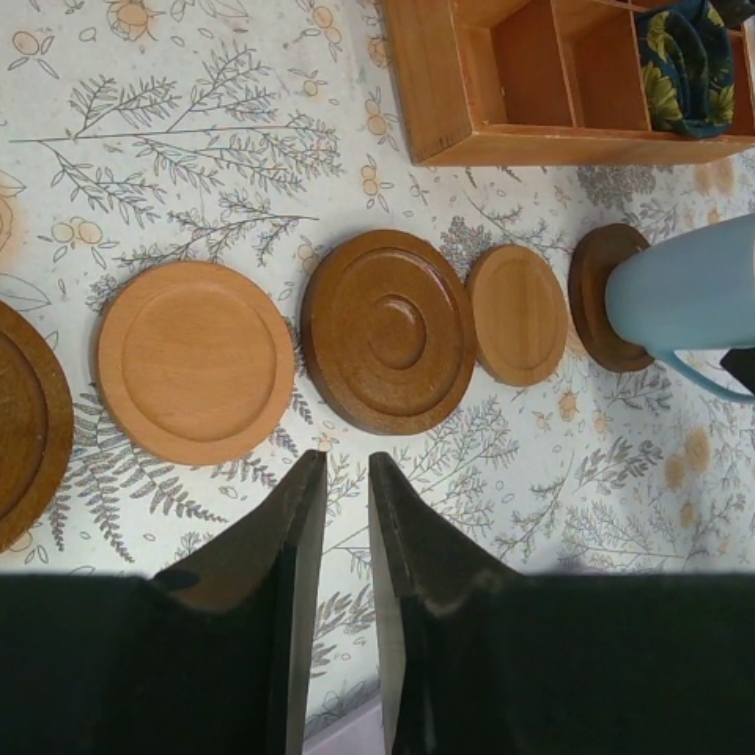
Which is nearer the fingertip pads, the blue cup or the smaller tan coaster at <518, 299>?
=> The smaller tan coaster
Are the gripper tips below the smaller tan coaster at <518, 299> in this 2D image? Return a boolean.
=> True
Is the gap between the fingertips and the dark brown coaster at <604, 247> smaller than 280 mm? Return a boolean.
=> False
